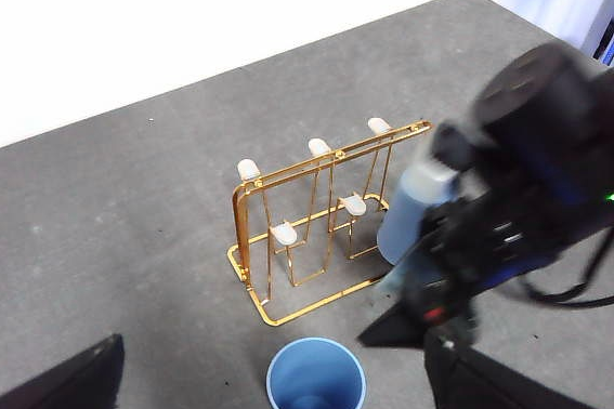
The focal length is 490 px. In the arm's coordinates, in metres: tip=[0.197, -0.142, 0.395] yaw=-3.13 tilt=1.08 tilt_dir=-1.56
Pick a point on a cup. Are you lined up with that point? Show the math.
Cup: at (317, 391)
Going straight down, the gripper lands: below the picture
Gap right in the picture ≈ 0.039 m
Gap up in the picture ≈ 0.153 m
Picture right, in the arm's axes = (cos(yaw), sin(yaw)) = (cos(-3.13), sin(-3.13)) = (-1.000, -0.012)
Picture up, in the arm's axes = (-sin(yaw), cos(yaw)) = (0.012, -1.000)
Move = gap right × picture right + gap up × picture up = 0.039 × (-1.000, -0.012) + 0.153 × (0.012, -1.000) = (-0.037, -0.153) m
Goal = tip + move = (0.197, -0.142) + (-0.037, -0.153) = (0.160, -0.295) m
Length of the move = √((-0.037)² + (-0.153)²) = 0.157 m
Lined up (within 0.02 m)? 0.157 ≥ 0.02, so no
